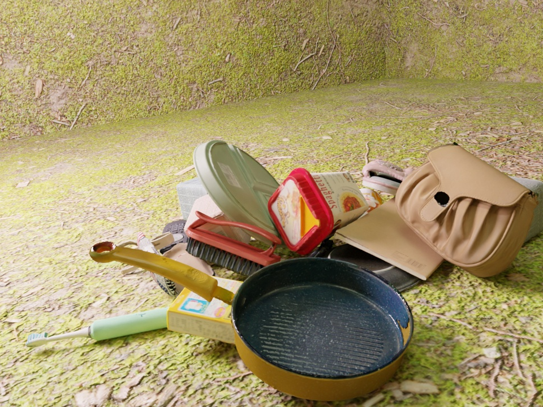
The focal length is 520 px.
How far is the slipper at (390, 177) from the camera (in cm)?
102.4
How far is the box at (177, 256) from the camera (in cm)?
77.3
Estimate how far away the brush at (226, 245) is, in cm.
77.1
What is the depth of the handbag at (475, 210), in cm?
74.5
